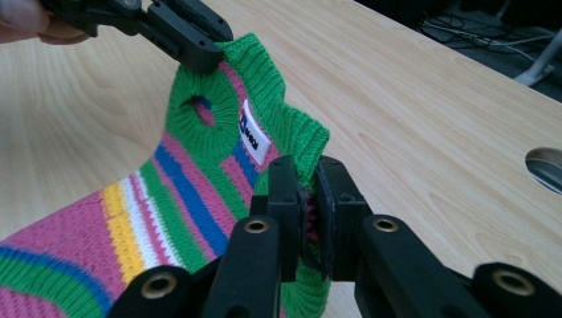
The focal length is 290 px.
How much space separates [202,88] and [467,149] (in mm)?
220

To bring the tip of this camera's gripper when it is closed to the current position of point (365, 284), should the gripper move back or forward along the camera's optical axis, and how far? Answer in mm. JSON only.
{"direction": "back", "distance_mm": 39}

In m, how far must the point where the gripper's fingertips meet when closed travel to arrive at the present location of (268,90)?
0.058

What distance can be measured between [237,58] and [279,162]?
0.080 m

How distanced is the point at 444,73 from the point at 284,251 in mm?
312

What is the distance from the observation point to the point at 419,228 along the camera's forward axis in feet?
0.660

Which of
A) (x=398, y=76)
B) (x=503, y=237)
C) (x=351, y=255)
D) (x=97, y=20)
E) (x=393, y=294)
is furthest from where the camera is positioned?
(x=398, y=76)

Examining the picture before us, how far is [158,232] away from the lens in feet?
0.642

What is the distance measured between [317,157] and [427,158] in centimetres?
17.0

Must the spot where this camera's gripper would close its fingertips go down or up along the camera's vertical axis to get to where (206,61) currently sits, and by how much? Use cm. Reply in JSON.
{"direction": "up", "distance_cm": 6.1}

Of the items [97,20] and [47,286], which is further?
[47,286]

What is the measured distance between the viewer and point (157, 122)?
27.0 cm

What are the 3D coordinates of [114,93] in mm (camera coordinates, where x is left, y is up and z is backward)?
(174, 69, -301)

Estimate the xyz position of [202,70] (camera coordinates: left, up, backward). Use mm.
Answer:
(45, 51, -166)

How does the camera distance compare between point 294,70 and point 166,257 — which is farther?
point 294,70

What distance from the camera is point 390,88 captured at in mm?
295

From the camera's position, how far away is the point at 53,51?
36.2 cm

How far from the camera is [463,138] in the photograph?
0.251m

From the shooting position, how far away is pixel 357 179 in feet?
0.748

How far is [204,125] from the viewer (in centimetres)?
20.7

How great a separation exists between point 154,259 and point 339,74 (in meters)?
0.248

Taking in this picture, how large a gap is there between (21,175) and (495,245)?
36.8 centimetres

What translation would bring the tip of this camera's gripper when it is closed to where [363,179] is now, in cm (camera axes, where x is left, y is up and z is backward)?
(-5.7, -1.0, -11.5)

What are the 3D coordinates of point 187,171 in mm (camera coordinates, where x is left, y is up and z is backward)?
(70, -10, -216)

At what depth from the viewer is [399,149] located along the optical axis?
246 millimetres

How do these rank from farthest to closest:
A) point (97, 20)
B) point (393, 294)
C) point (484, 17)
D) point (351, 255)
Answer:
point (484, 17) → point (97, 20) → point (351, 255) → point (393, 294)

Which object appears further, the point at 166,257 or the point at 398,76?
the point at 398,76
